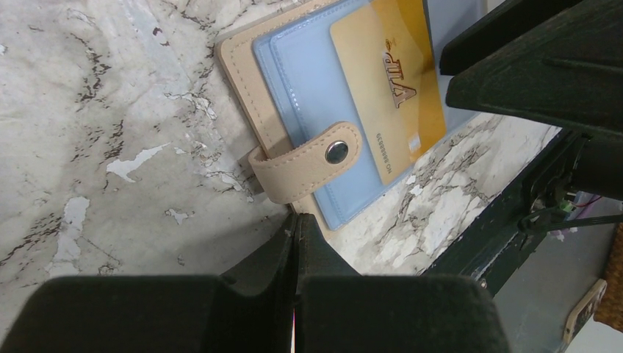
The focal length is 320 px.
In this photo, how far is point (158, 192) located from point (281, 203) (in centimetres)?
4.5

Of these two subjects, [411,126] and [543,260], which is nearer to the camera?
[411,126]

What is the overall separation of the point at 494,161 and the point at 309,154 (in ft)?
0.67

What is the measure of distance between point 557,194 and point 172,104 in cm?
37.2

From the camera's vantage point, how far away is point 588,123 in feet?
0.40

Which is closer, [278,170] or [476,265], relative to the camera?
[278,170]

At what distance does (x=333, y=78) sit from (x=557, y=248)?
449 mm

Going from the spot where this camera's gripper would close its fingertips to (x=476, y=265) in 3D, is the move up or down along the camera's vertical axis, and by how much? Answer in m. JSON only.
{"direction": "down", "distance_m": 0.060}

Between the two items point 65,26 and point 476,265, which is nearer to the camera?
point 65,26

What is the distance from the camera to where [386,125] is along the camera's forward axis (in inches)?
6.23

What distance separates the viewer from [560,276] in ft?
1.55

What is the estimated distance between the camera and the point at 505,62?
0.392ft

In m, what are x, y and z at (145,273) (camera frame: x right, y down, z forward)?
(-0.065, 0.036, 0.121)

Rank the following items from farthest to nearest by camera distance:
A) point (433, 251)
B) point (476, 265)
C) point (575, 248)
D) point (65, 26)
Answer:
point (575, 248) > point (476, 265) > point (433, 251) > point (65, 26)

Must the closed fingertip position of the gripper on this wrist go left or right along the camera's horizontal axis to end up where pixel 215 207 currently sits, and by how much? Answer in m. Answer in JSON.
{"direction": "left", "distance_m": 0.033}

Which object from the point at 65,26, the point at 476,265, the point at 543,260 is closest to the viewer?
the point at 65,26

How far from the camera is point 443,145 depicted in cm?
21.0

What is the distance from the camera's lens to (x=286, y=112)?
127 mm

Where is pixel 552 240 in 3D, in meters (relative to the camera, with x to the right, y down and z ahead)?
(0.300, 0.076, 0.399)

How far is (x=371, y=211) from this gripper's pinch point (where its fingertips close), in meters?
0.06

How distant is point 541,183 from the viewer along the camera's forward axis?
310 millimetres

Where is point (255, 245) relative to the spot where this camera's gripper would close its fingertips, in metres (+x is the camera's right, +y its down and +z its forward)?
(-0.020, 0.011, -0.003)

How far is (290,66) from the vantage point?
0.12 metres

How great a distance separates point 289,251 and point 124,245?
6.3 centimetres

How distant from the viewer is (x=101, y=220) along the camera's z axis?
10.8cm

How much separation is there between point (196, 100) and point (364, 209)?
99 mm

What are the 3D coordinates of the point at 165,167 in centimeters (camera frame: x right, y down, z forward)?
(-5.4, -0.5, 11.5)
